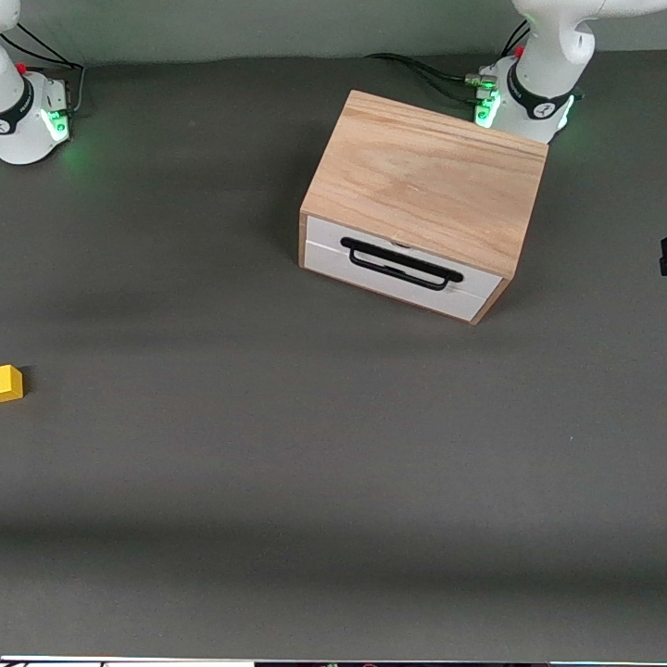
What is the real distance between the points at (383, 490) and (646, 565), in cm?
41.9
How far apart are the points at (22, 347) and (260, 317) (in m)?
0.45
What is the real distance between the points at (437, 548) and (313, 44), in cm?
105.1
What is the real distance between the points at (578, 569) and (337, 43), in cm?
111.9
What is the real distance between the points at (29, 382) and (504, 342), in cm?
86.3
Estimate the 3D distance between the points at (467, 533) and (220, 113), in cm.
93.9
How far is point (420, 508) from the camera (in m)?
1.00
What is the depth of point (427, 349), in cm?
108.7
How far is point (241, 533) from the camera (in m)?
1.00
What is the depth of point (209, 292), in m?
1.15
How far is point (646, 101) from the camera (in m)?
1.26
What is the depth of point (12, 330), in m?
1.14
